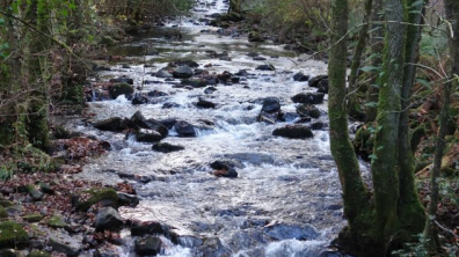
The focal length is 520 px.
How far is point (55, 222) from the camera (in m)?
8.422
